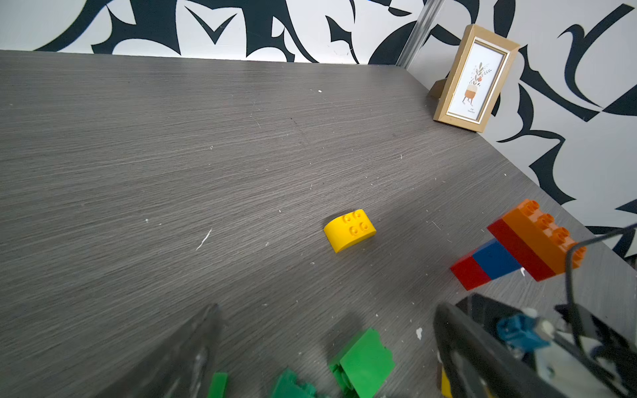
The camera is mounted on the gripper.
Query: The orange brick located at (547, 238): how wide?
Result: ~3.2 centimetres
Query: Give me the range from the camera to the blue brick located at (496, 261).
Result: ~25.0 centimetres
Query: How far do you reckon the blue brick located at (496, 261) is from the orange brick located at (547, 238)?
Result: ~5.5 centimetres
